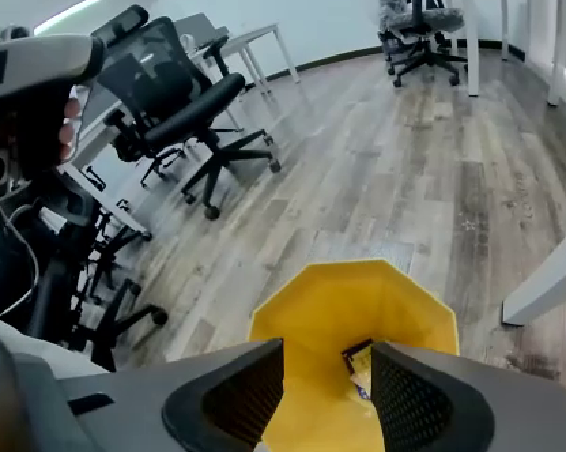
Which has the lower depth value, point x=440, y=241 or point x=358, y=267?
Point x=358, y=267
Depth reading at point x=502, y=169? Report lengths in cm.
43.8 cm
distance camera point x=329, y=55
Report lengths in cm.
239.3 cm
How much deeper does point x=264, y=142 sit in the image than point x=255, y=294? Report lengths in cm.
73.0 cm
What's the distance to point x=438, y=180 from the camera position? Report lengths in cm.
54.3 cm
